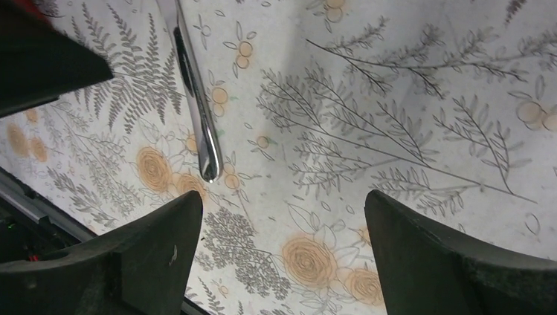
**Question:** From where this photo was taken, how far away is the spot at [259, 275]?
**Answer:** Maybe 0.245 metres.

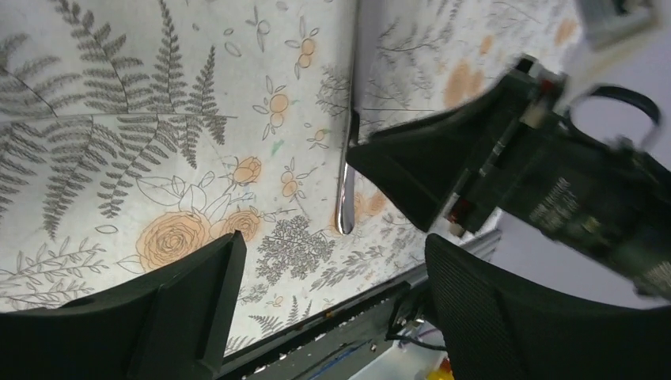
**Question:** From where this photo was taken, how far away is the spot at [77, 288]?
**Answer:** Maybe 0.162 metres.

